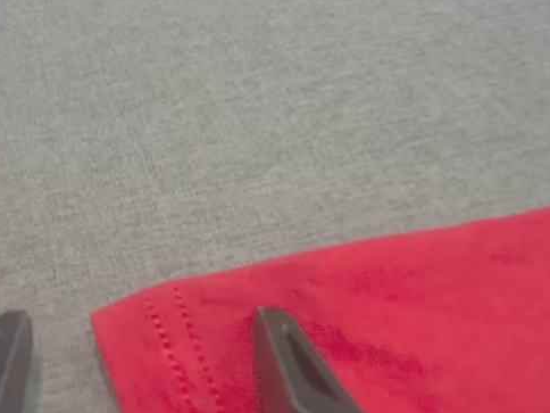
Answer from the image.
<question>Could you estimate how far the surface at column 478, row 107 is from the camera? Reply in plain English.</question>
<answer>Approximately 16.6 cm.</answer>
<question>What is the true 3D distance from the surface at column 543, row 175 to the surface at column 118, row 282? Reply in plain English.</question>
<answer>Straight line: 10.5 cm.</answer>
<question>The surface at column 51, row 102 farther than the surface at column 148, row 412 by? Reply in plain English.</question>
<answer>by 5.7 cm</answer>
<question>Assess if the surface at column 118, row 282 is at a larger distance from the camera than the surface at column 355, row 162. True or false?</question>
<answer>false</answer>
<question>Which is at less depth: the surface at column 543, row 175 or the surface at column 90, row 277? Reply in plain English.</question>
<answer>Going with the surface at column 90, row 277.</answer>
